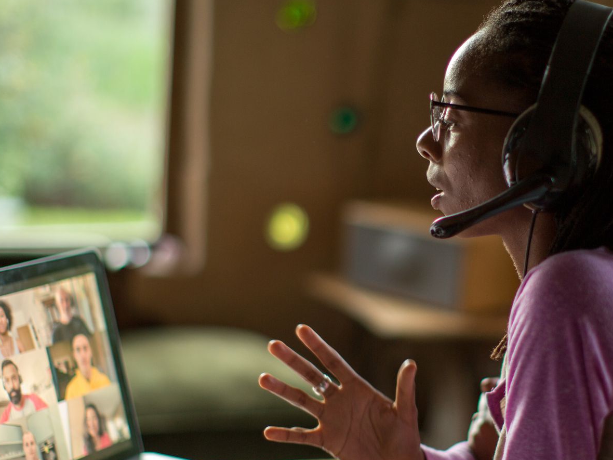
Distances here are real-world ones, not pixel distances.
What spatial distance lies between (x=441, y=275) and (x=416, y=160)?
2.26 feet

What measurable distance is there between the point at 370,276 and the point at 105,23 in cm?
110

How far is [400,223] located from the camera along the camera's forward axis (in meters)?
2.74

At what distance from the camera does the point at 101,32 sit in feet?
10.0

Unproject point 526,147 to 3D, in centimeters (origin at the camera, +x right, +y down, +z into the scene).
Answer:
(20, -8, 90)

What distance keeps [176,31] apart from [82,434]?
7.11ft

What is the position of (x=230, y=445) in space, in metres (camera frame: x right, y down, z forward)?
(-0.18, 0.51, 2.36)

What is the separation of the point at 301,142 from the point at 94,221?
68 centimetres

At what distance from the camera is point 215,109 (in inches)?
121

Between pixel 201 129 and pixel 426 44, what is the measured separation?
75cm

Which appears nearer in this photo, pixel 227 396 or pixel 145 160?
pixel 227 396

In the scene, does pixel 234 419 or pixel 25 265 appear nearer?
pixel 25 265

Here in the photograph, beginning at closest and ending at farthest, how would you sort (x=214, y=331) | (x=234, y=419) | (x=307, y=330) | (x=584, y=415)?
(x=584, y=415) → (x=307, y=330) → (x=234, y=419) → (x=214, y=331)

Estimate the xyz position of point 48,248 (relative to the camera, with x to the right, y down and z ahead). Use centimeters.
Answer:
(-70, 5, 276)

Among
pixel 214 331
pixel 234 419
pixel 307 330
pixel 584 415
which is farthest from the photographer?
pixel 214 331

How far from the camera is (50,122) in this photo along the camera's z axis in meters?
3.01

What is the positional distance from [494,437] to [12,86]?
7.14 feet

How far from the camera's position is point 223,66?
10.0 feet

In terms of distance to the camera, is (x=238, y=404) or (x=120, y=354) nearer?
(x=120, y=354)

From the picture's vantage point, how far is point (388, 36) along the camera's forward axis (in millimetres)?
3180

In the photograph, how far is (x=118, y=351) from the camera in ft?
3.94

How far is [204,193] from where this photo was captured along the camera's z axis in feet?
10.2

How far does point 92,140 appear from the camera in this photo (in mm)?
3070
